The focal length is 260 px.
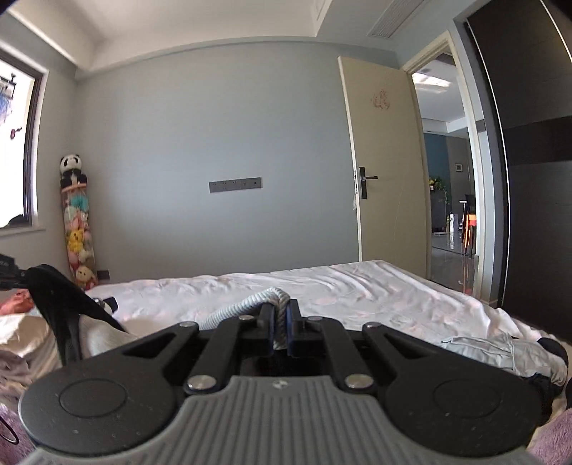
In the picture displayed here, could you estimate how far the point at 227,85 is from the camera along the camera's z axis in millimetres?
2048

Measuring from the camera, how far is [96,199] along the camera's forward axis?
2.02 m

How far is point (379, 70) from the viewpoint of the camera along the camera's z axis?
6.718ft

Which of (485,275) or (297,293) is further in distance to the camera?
(485,275)

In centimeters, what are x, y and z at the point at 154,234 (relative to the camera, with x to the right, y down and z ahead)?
(-108.1, -5.6, 212.4)

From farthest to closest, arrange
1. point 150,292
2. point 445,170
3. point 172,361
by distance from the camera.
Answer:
point 445,170 > point 150,292 > point 172,361

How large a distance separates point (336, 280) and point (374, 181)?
1249 mm

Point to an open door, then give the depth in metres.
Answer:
[386,160], 2.100 metres

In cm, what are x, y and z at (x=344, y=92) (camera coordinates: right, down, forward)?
(54.3, -126.6, 200.6)

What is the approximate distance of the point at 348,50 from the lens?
6.896 ft

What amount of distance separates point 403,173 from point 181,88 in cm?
211.8

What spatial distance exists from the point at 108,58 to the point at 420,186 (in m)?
3.31

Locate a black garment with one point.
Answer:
(54, 296)

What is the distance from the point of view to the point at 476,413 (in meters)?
0.04

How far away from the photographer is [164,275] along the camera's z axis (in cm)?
215.5

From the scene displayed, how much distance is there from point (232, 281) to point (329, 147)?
1471 millimetres

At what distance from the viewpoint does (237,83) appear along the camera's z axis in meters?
2.06

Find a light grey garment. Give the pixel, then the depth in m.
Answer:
(482,346), 0.423 m

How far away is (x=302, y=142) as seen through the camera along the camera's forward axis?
216.9 cm

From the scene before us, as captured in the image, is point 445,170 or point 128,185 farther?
point 445,170

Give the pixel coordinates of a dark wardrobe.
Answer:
[536,179]
